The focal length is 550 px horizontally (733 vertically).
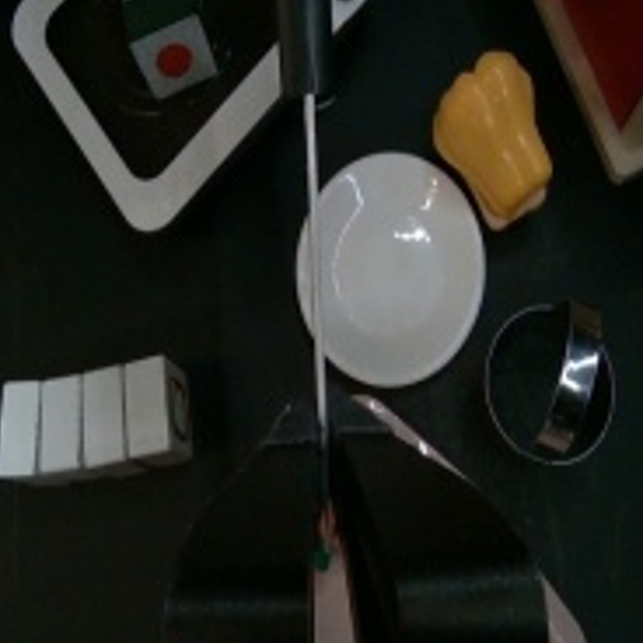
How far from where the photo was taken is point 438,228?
30.7cm

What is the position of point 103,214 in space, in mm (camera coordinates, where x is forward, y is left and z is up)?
(339, 137, 50)

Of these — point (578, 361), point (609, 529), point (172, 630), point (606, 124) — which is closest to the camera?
point (172, 630)

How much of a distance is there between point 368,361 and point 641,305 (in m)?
0.144

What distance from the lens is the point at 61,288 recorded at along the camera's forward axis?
33.1 centimetres

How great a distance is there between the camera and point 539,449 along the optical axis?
241mm

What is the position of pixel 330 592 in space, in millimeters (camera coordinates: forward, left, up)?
(277, -4, -104)

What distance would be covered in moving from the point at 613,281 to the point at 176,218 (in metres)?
0.236

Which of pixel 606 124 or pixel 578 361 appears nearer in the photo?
pixel 578 361

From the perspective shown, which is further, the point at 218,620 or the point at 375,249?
the point at 375,249

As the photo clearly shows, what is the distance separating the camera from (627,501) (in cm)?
27.4

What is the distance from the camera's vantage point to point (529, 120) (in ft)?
0.921

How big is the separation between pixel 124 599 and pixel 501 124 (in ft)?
0.888

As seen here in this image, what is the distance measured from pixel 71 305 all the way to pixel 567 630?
11.78 inches

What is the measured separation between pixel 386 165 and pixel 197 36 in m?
0.115

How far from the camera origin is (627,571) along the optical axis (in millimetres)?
267

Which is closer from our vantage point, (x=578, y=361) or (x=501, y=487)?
(x=578, y=361)

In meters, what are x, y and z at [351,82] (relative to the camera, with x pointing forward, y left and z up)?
(0.340, -0.018, 0.109)

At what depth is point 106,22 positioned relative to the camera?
1.097 feet

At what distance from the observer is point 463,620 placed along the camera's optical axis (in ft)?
0.234

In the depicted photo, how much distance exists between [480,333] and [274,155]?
0.144 metres

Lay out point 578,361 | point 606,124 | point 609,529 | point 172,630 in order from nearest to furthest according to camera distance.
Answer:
1. point 172,630
2. point 578,361
3. point 609,529
4. point 606,124

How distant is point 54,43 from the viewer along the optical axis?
1.099 ft
